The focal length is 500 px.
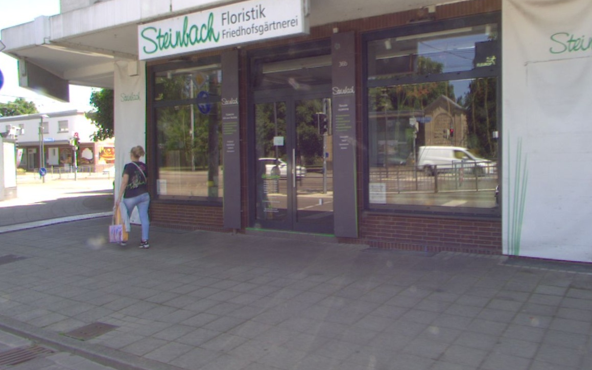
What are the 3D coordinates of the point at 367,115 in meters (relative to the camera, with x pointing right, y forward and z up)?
(1.09, 7.47, 1.01)

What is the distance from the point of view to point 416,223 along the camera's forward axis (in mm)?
7069

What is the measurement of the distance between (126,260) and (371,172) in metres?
3.78

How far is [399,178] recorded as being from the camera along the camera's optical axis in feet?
24.6

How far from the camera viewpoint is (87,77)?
39.2ft

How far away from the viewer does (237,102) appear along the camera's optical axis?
28.7ft

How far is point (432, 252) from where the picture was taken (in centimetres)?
682

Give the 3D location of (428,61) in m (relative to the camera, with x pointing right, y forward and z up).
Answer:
(2.54, 9.30, 2.26)

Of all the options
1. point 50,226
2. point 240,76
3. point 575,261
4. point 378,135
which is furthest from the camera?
point 50,226

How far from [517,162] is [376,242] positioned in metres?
2.31

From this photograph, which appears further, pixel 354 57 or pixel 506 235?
pixel 354 57

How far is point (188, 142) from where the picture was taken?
34.1ft

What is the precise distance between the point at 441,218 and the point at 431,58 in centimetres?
345

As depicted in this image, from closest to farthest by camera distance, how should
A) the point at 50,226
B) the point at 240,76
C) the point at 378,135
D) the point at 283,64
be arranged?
the point at 378,135
the point at 240,76
the point at 283,64
the point at 50,226

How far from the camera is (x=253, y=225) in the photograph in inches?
349

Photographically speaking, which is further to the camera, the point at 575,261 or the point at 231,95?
the point at 231,95

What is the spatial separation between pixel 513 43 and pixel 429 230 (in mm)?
2646

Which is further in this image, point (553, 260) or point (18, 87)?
point (18, 87)

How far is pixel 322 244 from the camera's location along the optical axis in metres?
7.76

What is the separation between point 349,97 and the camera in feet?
24.3

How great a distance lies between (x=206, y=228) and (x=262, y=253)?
245 cm

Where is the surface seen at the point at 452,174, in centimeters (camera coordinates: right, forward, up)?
(229, 714, 14)

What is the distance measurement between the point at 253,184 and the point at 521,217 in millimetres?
4512
